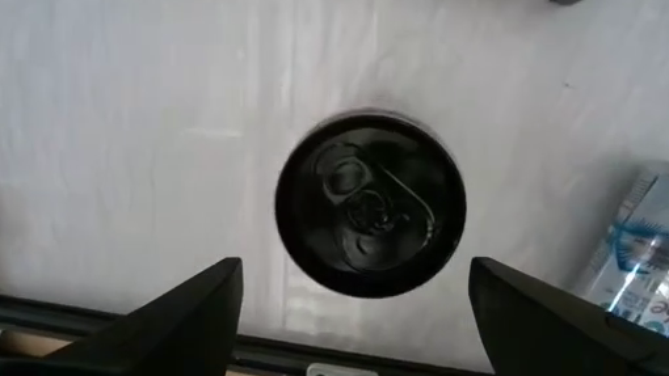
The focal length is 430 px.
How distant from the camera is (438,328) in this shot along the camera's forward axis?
0.974 ft

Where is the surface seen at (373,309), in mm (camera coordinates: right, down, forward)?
(27, 86, 299)

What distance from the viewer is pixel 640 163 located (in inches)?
10.24

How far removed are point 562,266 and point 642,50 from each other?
0.134 metres

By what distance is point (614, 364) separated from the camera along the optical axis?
0.062 metres

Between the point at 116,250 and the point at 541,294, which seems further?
the point at 116,250

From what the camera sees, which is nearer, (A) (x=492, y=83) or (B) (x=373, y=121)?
(B) (x=373, y=121)

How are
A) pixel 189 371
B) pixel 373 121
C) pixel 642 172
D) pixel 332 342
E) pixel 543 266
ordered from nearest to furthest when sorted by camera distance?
pixel 189 371 < pixel 373 121 < pixel 642 172 < pixel 543 266 < pixel 332 342

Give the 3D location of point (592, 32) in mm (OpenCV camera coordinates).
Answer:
(145, -88, 248)

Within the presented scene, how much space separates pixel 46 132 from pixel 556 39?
0.343 metres

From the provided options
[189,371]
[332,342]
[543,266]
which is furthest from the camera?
[332,342]

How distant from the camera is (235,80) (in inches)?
10.83

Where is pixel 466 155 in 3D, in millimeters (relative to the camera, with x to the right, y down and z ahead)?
(82, -20, 270)

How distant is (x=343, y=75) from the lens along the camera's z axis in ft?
0.876

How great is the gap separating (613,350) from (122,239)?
1.044ft

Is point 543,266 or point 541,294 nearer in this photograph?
point 541,294

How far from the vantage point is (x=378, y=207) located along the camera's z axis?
0.119 m

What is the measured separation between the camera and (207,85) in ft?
0.910

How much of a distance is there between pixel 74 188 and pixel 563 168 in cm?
33.6

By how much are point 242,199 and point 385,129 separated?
195 mm

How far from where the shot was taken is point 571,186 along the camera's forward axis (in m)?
0.267

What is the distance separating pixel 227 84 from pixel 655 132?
260 millimetres

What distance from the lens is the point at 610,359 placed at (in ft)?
0.205
